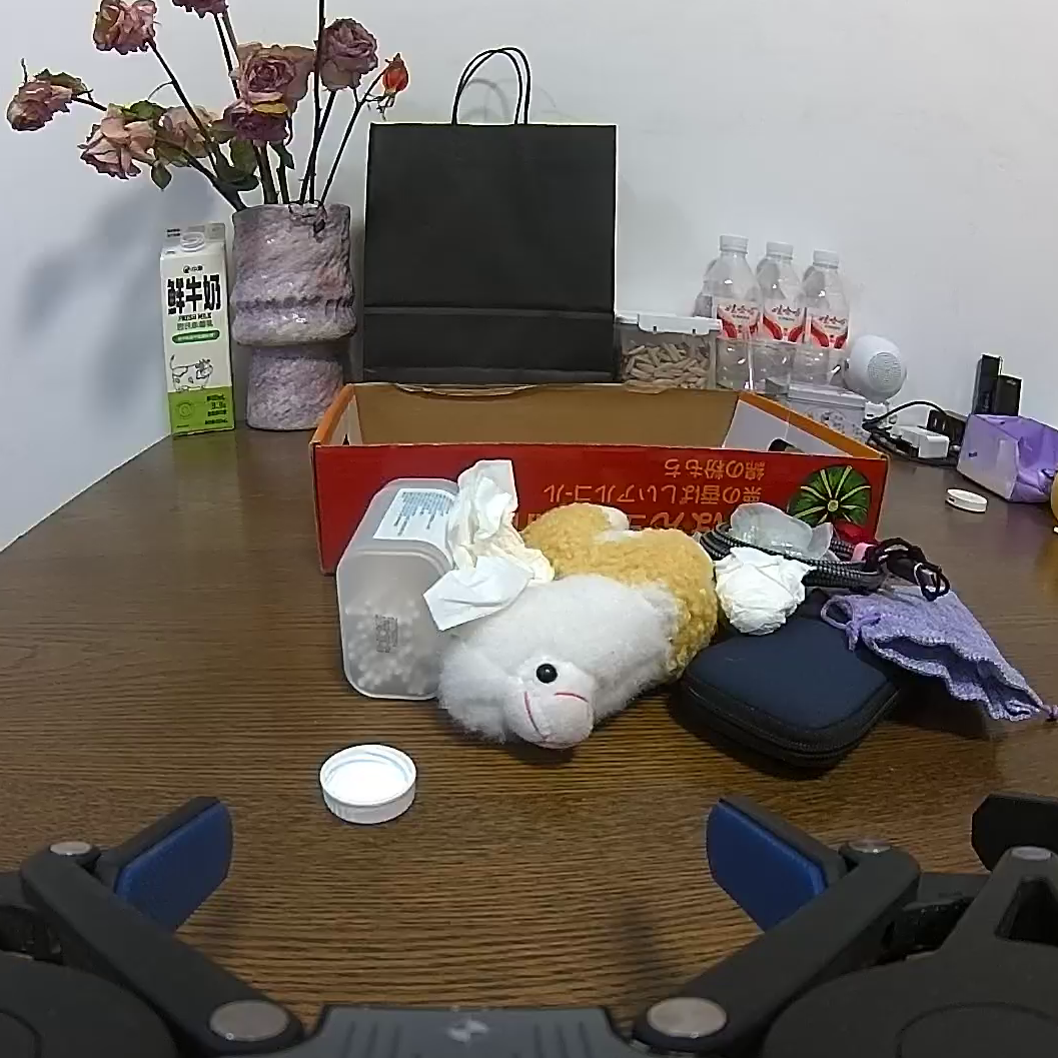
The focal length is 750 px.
Question: If someone looks at this photo as it is, which side, right or left, should they search for the milk carton seen at (197, 334)?
Answer: left

Question: Which way, left or right in the camera view, would the plush sheep need to slide to close the horizontal gap with the white cap seen at (369, 782)?
Answer: left

Question: From the camera's view, which side of the crumpled paper ball should you push, right or left, to slide it away from the plush sheep?
Answer: left

Question: Which way should I slide the crop box to centre the milk carton seen at (197, 334), right or left?
Answer: left

Question: With the camera held level facing south, which way from centre lies the crumpled paper ball, east or west?
Answer: west

